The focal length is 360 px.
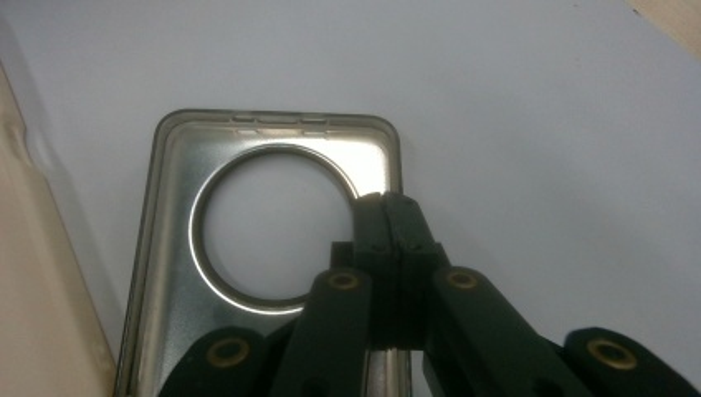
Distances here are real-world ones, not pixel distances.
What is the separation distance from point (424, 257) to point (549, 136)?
3.94 inches

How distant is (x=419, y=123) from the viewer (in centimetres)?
14.0

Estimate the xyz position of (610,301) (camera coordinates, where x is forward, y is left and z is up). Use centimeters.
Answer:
(12.3, -9.0, -3.6)

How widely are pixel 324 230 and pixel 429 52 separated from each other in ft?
0.290

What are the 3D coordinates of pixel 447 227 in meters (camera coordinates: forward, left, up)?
(0.128, -0.035, -0.010)

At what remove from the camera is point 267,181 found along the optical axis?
0.422 feet

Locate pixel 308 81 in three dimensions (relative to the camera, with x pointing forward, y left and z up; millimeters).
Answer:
(143, 17, 46)

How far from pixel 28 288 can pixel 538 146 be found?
183mm

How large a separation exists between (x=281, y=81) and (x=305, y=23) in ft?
0.100

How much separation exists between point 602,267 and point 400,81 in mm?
101

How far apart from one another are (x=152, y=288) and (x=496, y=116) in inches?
5.51

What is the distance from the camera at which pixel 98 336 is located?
0.108 m

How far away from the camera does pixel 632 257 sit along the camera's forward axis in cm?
12.9

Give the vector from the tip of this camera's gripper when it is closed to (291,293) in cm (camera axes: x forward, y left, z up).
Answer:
(0.5, 2.8, -2.5)

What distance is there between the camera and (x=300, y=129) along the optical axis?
134 millimetres

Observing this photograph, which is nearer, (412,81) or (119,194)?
(119,194)

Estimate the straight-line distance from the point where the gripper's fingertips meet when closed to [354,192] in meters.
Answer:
0.014

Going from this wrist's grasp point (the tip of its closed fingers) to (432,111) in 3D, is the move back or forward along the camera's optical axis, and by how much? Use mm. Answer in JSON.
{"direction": "forward", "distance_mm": 30}

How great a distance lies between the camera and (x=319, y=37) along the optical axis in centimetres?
15.0

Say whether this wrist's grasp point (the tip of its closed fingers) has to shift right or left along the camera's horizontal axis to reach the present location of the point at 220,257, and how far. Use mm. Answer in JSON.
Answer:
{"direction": "left", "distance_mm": 52}

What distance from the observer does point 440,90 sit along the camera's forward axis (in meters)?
0.146

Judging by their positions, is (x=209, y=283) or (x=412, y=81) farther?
(x=412, y=81)

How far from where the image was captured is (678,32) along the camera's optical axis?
0.620 ft

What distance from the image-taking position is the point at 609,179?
138 mm
